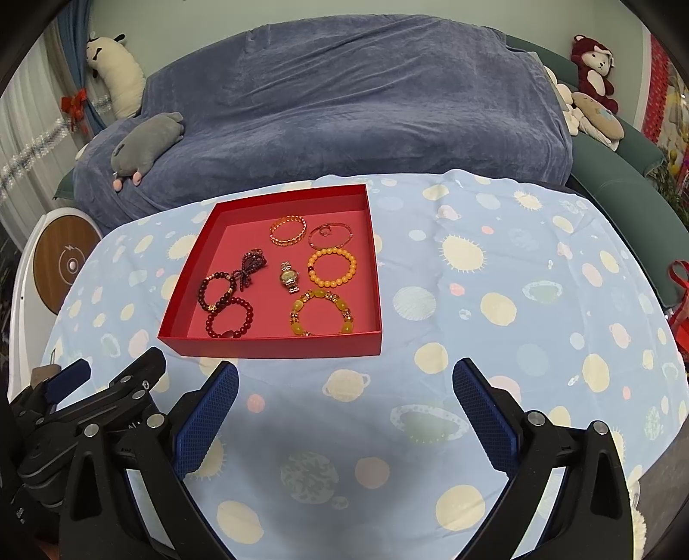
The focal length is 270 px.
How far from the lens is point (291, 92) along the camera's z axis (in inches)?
36.57

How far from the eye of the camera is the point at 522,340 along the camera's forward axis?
0.247 meters

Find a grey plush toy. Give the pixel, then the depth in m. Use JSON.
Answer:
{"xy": [147, 142], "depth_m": 0.783}

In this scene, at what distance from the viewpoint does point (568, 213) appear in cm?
37.6

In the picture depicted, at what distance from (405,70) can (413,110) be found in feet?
0.876

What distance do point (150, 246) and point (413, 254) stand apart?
0.483 m

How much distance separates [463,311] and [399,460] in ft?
0.566

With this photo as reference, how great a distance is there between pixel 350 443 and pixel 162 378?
9.20 inches

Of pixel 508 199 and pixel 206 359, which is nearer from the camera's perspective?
pixel 206 359

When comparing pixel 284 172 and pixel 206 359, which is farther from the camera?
pixel 284 172

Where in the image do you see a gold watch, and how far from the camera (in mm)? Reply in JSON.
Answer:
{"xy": [289, 277], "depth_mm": 315}

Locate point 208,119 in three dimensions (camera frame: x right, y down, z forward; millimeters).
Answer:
(-693, -858, 1006)

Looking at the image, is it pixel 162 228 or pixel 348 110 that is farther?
pixel 348 110

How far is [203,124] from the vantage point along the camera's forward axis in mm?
1015

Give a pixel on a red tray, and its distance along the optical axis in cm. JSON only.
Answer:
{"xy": [271, 345], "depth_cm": 23.9}

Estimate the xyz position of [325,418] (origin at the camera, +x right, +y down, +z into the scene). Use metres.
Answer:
(-0.019, 0.118, 0.225)

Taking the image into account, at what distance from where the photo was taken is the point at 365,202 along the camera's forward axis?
390 millimetres

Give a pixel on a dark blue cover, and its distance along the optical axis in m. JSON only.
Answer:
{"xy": [345, 108], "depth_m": 0.880}

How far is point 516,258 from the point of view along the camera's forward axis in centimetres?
31.8

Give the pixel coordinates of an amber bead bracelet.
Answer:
[321, 318]

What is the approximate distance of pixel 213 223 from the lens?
0.367 metres

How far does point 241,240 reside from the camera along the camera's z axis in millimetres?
385
